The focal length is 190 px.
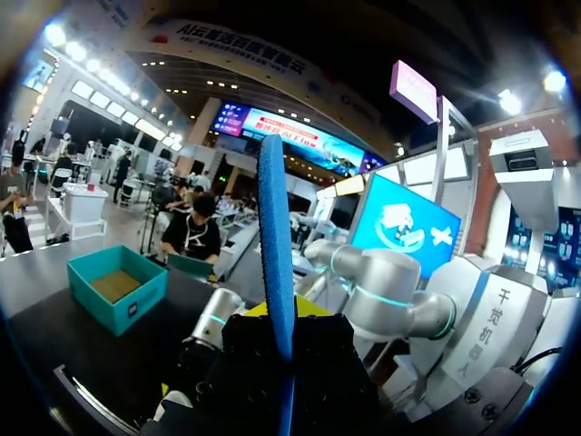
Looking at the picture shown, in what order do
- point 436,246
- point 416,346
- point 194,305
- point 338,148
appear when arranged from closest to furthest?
1. point 416,346
2. point 194,305
3. point 436,246
4. point 338,148

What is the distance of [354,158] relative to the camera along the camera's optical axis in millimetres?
6000

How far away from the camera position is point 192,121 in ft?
20.645

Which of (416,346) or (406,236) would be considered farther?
(406,236)

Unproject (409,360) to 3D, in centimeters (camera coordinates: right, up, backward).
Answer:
(74.1, -84.5, -77.3)

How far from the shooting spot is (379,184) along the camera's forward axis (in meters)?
1.423

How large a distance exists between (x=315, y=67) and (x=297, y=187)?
3.910 meters

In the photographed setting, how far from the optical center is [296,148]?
20.091 ft

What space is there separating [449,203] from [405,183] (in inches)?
58.49

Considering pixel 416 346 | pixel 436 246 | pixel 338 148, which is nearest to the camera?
pixel 416 346

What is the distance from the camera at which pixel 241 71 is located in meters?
3.759

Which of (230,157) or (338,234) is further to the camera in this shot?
(230,157)

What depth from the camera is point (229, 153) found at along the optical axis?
6376 mm

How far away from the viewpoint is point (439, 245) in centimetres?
134.8

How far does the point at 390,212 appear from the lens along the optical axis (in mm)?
1408

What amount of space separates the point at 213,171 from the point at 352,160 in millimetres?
4823

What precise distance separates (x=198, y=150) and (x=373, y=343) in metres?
7.113

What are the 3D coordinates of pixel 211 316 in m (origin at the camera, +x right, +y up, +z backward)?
(-0.212, -0.255, -0.447)

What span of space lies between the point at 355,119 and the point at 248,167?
153.37 inches

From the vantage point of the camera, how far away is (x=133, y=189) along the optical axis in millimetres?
3620

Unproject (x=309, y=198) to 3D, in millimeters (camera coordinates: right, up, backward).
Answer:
(656, 790, -6276)

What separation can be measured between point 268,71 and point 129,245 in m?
5.019

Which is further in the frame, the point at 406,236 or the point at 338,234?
the point at 338,234
